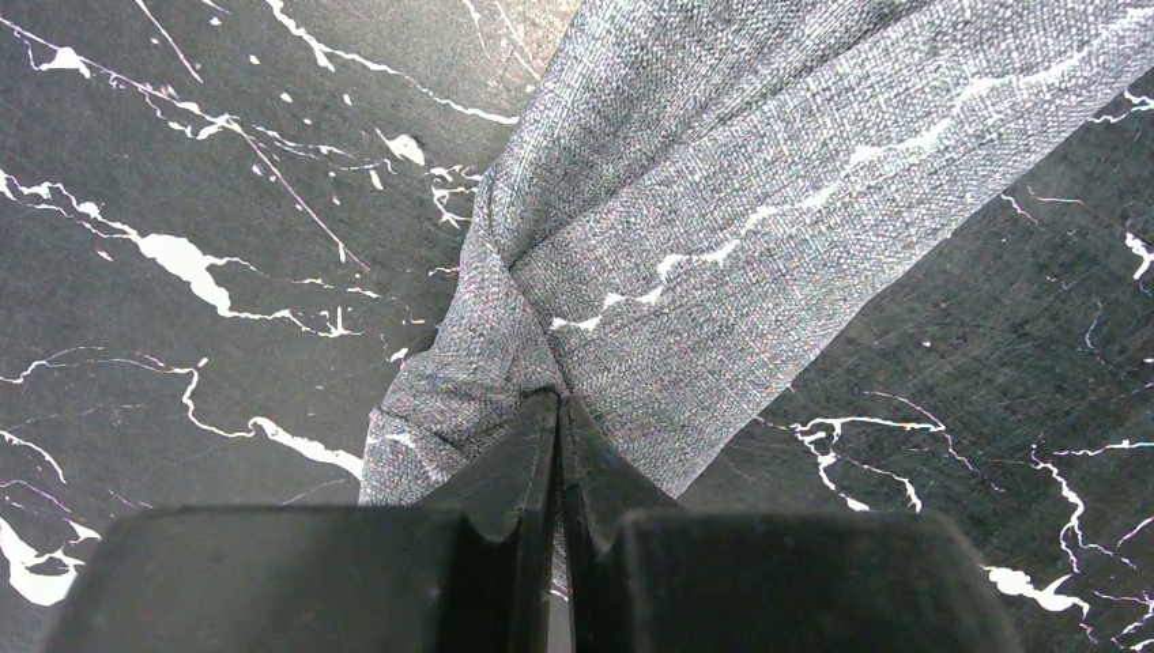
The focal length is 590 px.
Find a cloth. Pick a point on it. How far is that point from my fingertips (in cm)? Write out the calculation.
Where the fingertips would meet: pixel (556, 402), depth ≈ 14.9 cm
Cloth: pixel (762, 143), depth ≈ 11.9 cm
Ahead = object depth - fingertip depth = 11.9 - 14.9 = -3.0 cm
Right of the fingertips ≈ 4.2 cm
Down from the fingertips ≈ -5.6 cm
Distance = √(ahead² + right² + down²) = √((-3.0)² + 4.2² + (-5.6)²) = 7.6 cm
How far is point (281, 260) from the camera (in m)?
0.15
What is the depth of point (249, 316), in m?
0.16
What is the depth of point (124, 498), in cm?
18.1
